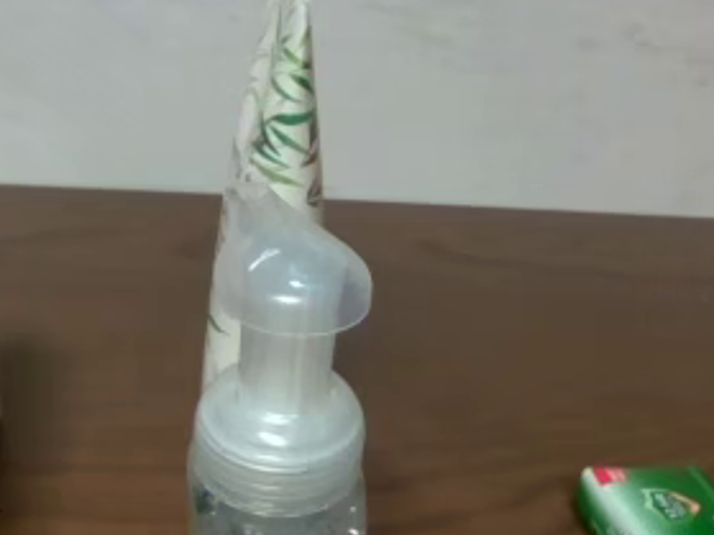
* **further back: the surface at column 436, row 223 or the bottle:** The surface at column 436, row 223.
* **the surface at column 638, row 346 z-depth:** 49.3 cm.
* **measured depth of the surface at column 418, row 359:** 45.4 cm.
